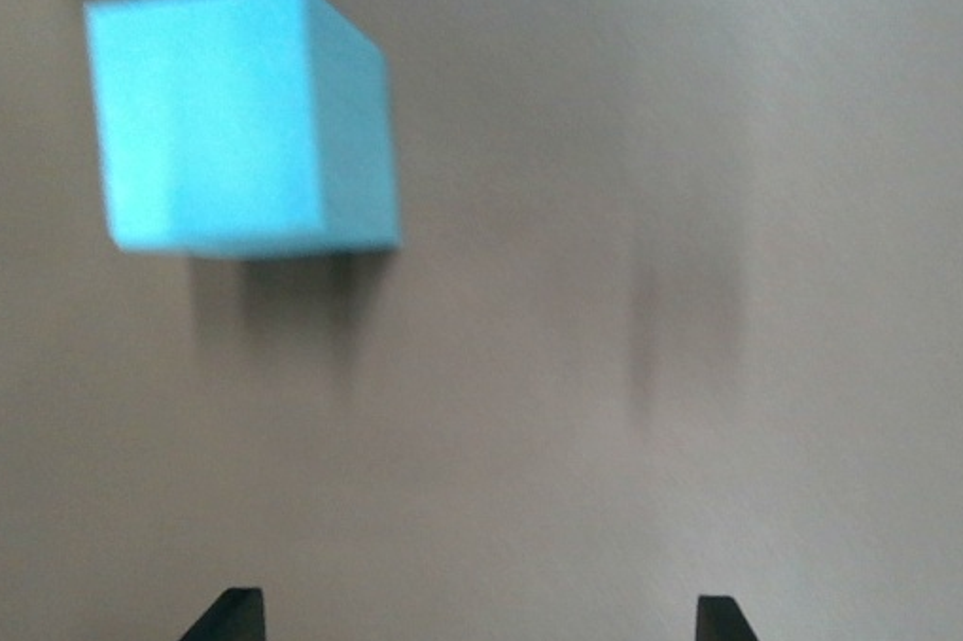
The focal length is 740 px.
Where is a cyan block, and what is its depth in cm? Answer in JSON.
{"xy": [243, 93], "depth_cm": 18.3}
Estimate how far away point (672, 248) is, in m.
0.227
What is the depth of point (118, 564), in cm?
26.5
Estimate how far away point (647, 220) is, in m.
0.227
